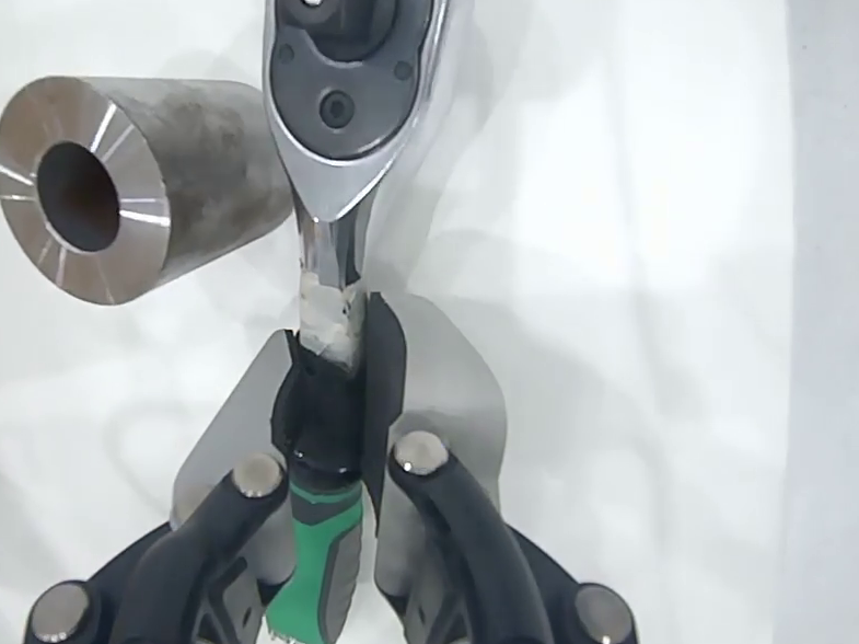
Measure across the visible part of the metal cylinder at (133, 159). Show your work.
True span ~ 3.4 cm
Endpoints: (109, 78), (170, 280)
Span in pixels = sqrt((170 - 109)**2 + (280 - 78)**2) = 211 px
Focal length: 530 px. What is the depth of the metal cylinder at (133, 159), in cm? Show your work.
Depth = focal length * true span / span in pixels = 530 * 3.4 / 211 = 8.5 cm
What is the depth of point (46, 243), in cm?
9.5
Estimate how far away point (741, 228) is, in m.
0.103
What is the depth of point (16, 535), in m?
0.245
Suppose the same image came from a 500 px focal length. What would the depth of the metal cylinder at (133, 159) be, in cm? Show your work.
Depth = focal length * true span / span in pixels = 500 * 3.4 / 211 = 8.1 cm
